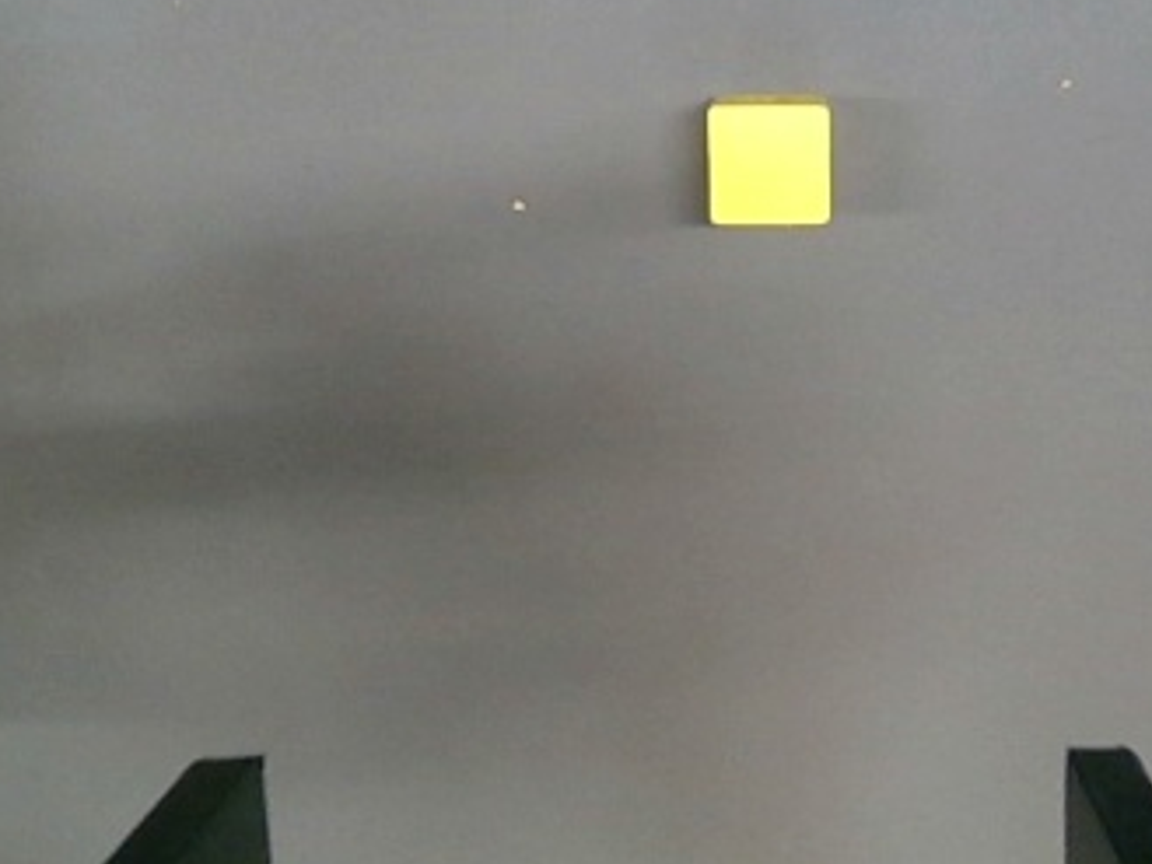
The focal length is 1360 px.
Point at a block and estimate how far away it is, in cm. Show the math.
Position in the image: (768, 162)
Edges: (702, 162), (835, 162)
Size in pixels = 835 - 702 = 133 px
True size ≈ 5.5 cm
Distance = focal length * true size / size in pixels = 1360 * 5.5 / 133 = 56.2 cm
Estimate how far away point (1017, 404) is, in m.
0.628
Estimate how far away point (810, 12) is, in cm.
58.9
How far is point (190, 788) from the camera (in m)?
0.165
